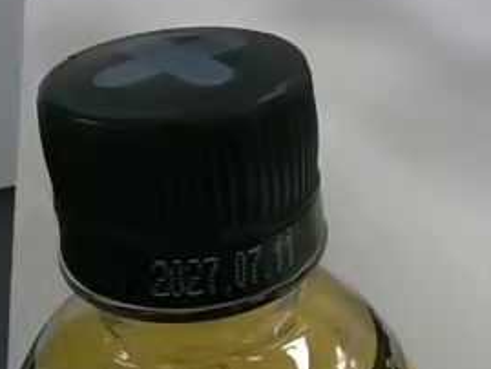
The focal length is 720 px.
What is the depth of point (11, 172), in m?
1.990
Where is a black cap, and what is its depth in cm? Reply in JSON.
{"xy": [181, 159], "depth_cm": 6.8}
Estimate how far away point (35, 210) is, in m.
0.472
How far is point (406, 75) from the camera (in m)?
0.613
